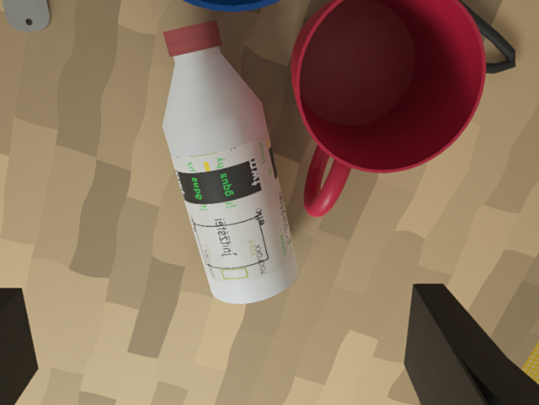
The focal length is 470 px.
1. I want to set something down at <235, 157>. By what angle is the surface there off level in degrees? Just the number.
20
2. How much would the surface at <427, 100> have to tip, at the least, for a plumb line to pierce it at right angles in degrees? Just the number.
88
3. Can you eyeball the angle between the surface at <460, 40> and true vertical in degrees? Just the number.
1
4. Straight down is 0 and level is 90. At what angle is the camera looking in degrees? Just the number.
21
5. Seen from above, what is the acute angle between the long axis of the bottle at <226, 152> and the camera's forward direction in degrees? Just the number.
10
